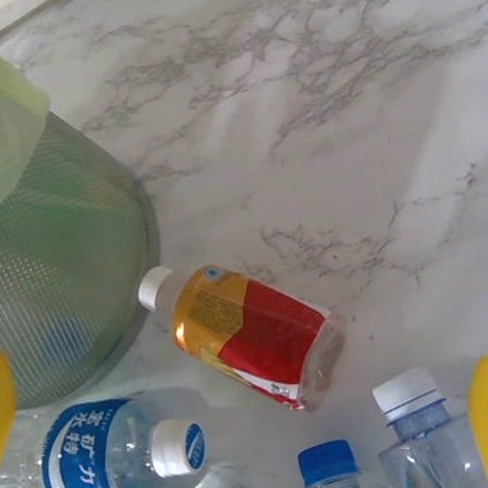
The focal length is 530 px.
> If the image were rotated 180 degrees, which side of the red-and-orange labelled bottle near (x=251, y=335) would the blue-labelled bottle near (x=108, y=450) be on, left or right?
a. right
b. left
a. right
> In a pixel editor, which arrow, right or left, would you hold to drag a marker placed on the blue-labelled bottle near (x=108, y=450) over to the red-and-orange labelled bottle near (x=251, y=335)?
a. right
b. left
a. right
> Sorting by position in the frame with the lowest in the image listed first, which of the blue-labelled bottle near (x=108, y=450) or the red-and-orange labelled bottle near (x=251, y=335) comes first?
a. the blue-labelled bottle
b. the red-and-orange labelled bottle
a. the blue-labelled bottle
